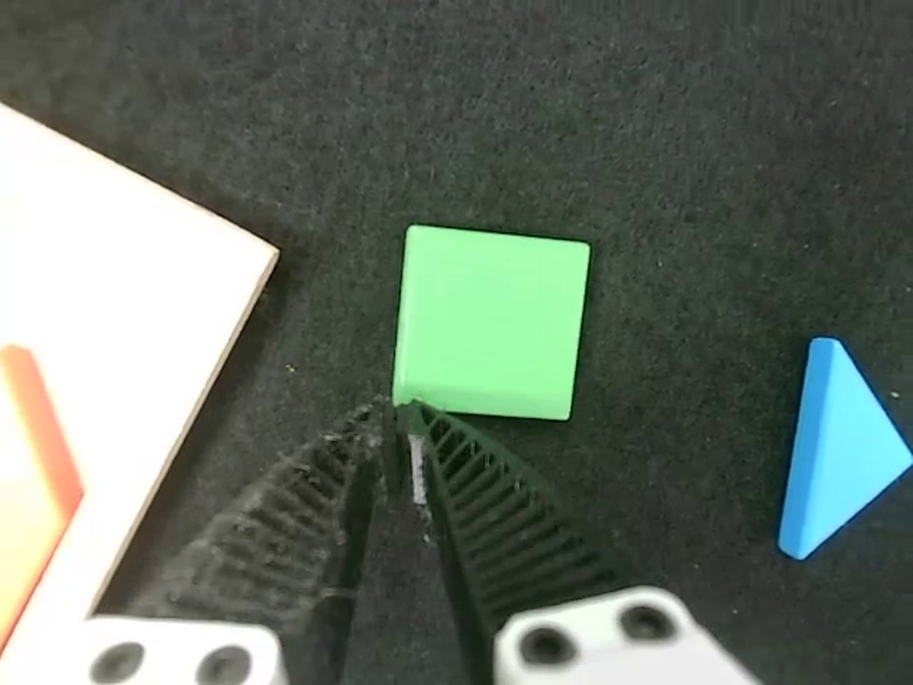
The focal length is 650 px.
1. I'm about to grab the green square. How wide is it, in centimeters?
I'd put it at 3.6 centimeters.
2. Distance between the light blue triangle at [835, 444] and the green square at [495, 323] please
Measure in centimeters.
Somewhere around 7.8 centimeters.
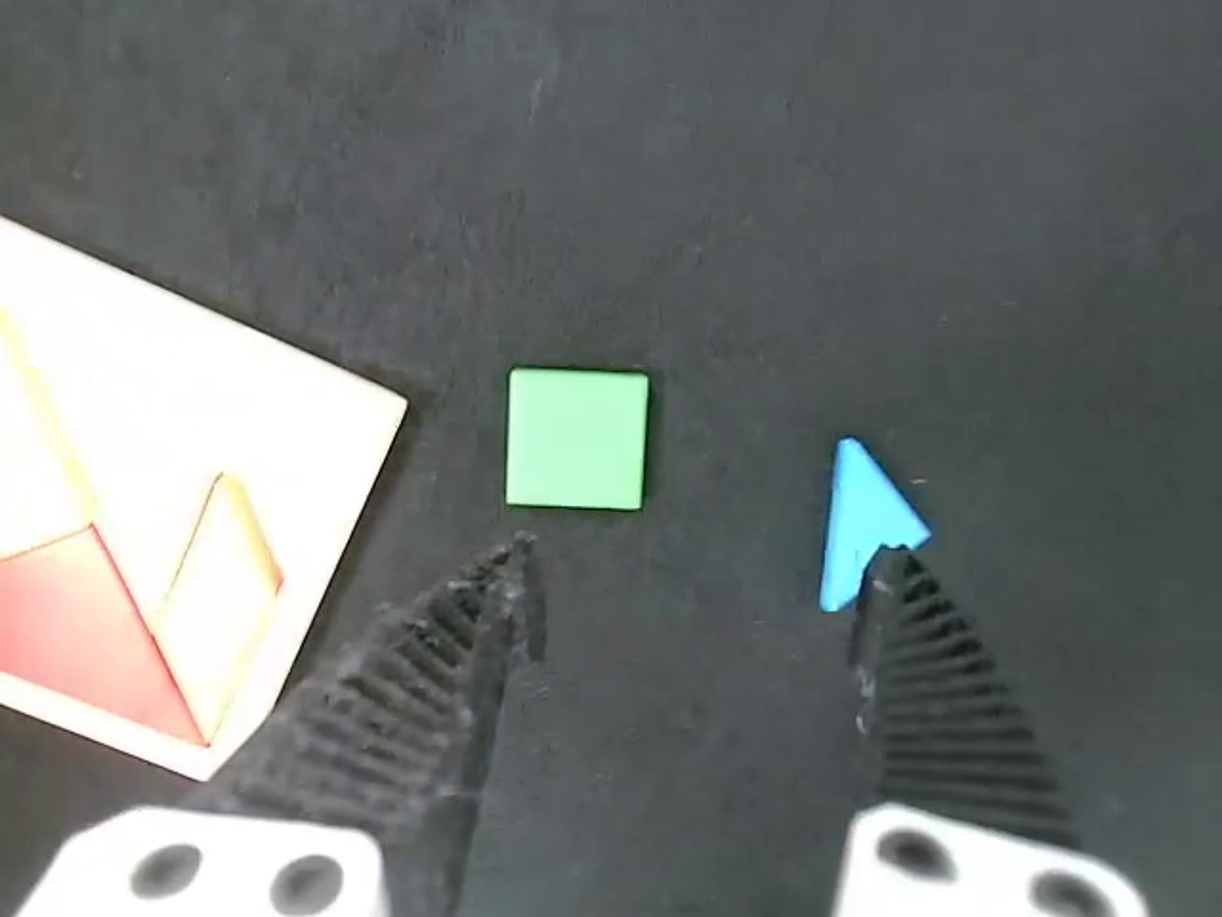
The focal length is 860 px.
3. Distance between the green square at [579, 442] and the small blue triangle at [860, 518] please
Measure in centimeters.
Somewhere around 7.9 centimeters.
